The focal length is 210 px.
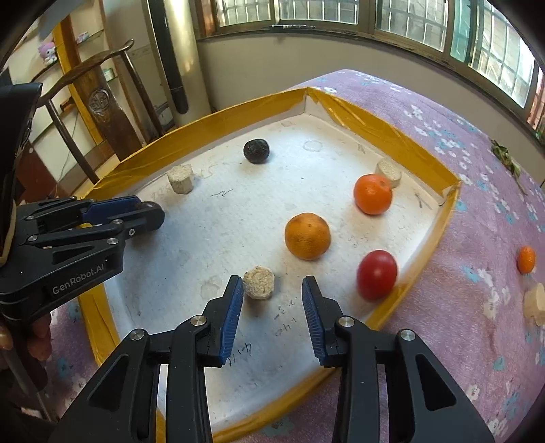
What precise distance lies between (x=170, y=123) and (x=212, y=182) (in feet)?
6.608

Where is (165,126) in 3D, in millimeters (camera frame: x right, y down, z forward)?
(-1037, -1002, 1709)

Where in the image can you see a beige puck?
(534, 303)

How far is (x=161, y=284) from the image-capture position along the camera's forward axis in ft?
0.459

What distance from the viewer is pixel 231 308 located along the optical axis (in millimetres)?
91

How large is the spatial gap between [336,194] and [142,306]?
18.8 centimetres

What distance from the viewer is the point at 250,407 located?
0.309ft

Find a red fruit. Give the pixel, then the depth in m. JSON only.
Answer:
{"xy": [377, 278], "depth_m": 0.115}

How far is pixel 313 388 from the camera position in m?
0.073

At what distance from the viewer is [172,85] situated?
4.098 feet

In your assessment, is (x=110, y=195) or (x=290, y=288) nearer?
(x=290, y=288)

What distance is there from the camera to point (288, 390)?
0.101 m

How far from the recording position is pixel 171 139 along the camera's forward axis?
0.184m

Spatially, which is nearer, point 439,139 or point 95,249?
point 95,249

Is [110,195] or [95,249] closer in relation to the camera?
[95,249]

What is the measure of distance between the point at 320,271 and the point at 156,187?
178 millimetres

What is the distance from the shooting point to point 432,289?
128 millimetres

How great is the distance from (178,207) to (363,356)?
180 mm

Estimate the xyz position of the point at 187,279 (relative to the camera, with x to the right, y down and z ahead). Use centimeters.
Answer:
(-6.1, 3.8, 14.3)
